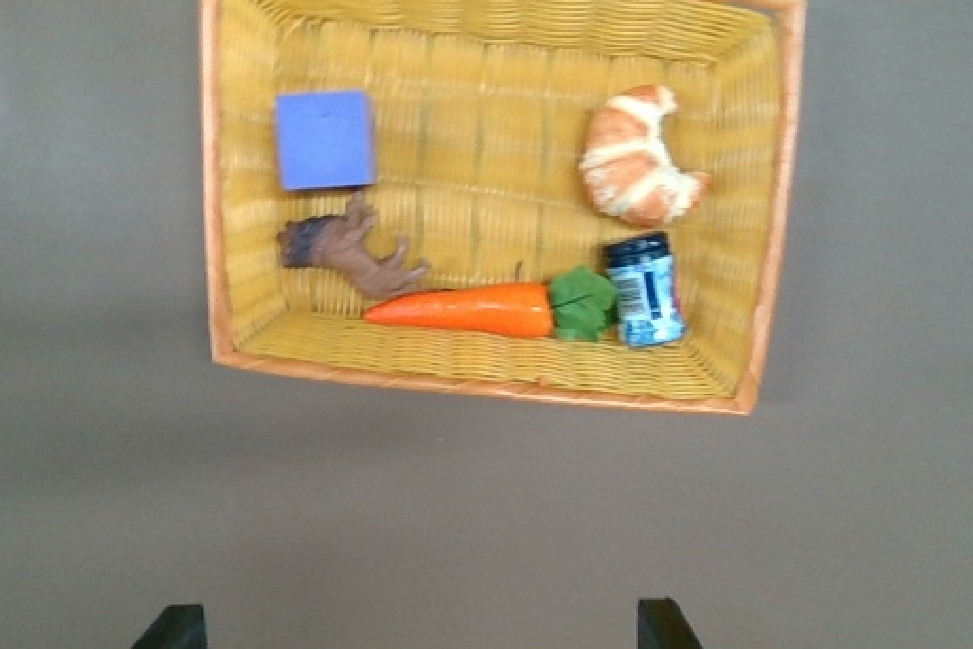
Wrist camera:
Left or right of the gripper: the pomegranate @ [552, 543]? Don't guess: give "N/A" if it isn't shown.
N/A

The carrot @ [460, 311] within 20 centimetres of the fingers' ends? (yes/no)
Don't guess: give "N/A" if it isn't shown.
No

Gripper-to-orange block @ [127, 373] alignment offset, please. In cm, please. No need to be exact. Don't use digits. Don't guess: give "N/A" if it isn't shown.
N/A

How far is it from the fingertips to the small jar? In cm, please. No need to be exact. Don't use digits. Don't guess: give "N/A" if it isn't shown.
Thirty-nine centimetres

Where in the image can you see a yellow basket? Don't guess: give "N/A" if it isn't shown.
[226, 154]

